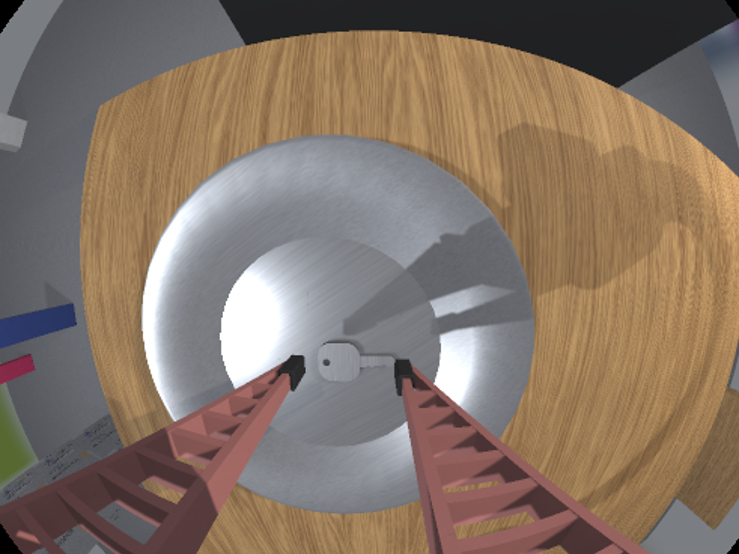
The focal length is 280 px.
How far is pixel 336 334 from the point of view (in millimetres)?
141

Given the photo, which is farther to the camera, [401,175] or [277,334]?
[277,334]

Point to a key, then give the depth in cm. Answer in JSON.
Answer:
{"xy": [346, 360], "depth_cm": 13.9}

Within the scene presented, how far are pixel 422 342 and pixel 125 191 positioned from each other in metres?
0.22

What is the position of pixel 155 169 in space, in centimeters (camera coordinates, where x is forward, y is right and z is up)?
(13.7, -14.2, 7.1)

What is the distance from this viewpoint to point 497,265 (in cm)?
12.3

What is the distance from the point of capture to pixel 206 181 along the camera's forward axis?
11.5 centimetres

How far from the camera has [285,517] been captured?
159 mm

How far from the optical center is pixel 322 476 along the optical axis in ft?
0.46

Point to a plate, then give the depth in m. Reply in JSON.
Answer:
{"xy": [330, 276], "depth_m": 0.139}

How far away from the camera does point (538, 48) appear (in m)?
0.38

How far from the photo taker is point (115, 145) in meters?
0.13

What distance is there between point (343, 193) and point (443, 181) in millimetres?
46

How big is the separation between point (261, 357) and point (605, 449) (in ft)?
1.00

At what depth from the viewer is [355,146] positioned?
0.12 metres

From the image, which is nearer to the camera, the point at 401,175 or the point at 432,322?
the point at 401,175

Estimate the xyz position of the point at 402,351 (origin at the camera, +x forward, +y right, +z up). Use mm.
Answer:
(142, 17, -39)

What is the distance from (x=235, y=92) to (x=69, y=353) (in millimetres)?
2017
